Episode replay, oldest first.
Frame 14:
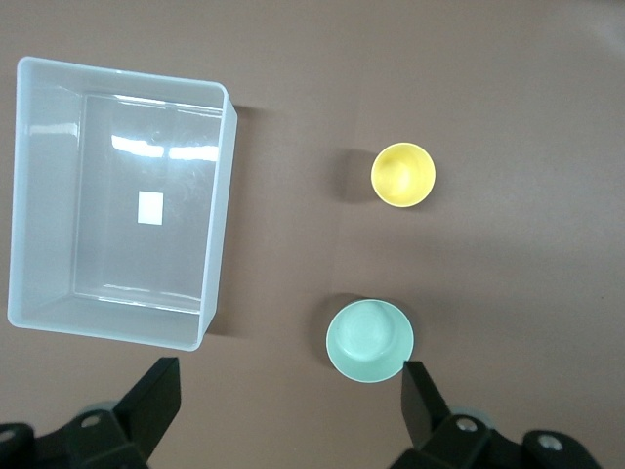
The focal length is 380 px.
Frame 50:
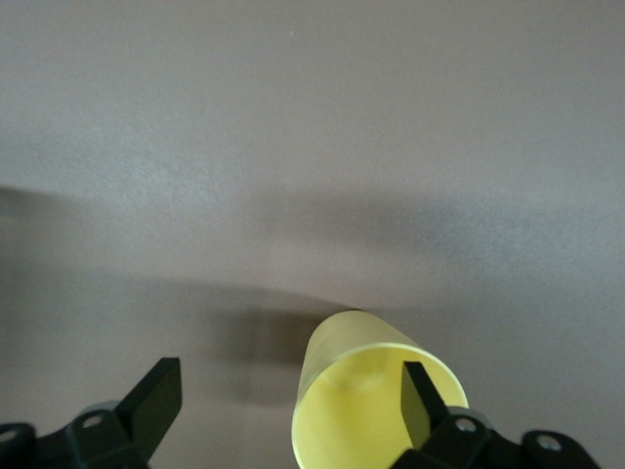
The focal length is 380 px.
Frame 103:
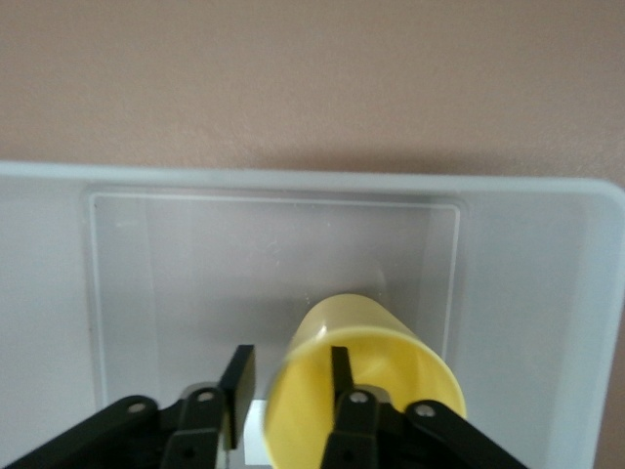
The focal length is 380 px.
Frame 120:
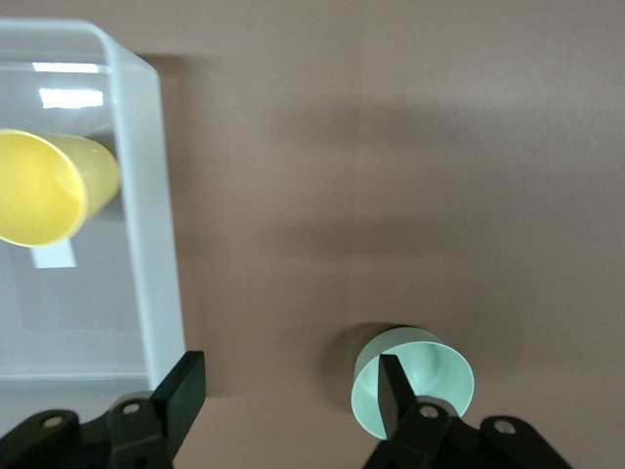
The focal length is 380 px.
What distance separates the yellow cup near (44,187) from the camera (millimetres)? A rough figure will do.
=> 300 mm
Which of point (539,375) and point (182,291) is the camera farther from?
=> Point (539,375)
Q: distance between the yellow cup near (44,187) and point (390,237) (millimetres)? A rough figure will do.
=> 296 mm
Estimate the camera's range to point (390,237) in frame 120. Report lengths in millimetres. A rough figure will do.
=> 358 mm
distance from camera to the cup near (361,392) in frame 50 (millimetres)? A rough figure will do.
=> 239 mm
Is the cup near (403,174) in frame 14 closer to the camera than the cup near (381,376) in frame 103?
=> No
